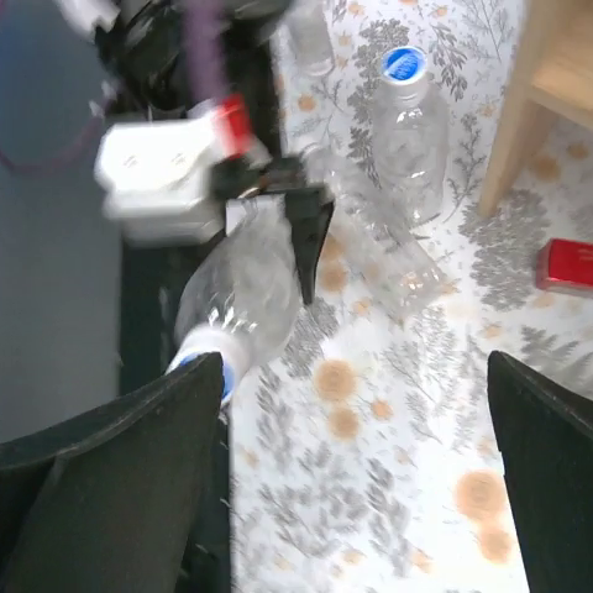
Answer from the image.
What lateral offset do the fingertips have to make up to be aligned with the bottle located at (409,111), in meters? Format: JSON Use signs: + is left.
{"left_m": -0.035}
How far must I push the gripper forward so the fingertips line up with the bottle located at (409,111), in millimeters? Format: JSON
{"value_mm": 235}
